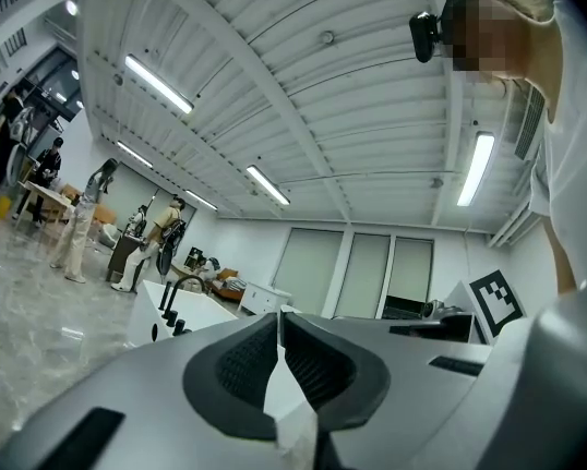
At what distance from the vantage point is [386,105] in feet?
4.470

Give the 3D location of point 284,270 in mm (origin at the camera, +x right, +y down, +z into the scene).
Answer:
(-239, 954, 4284)

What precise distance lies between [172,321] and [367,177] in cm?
291.7

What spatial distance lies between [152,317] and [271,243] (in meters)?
4.079

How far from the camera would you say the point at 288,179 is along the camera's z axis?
327.8cm

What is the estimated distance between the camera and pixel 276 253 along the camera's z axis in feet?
15.000

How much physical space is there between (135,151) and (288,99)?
4376 mm

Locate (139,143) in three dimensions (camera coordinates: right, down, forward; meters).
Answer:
(-3.976, -2.415, 2.894)

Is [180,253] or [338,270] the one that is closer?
[338,270]

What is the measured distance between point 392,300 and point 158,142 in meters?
6.215

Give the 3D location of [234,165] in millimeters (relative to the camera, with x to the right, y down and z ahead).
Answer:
(-1273, -1523, 3261)

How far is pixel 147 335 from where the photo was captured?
2.295 feet

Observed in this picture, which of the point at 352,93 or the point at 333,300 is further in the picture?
the point at 333,300

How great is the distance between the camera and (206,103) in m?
1.823

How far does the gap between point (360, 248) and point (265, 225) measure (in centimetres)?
297.8

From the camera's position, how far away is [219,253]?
5691mm

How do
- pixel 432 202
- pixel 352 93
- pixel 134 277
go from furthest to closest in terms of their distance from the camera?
1. pixel 432 202
2. pixel 134 277
3. pixel 352 93

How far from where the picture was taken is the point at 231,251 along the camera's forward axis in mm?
5469

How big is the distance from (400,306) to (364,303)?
0.687 metres

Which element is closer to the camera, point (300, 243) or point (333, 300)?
point (333, 300)

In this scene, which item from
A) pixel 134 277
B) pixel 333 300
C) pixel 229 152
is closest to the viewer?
pixel 134 277

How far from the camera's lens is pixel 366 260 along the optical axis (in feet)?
11.051

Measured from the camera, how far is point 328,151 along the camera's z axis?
7.412 feet
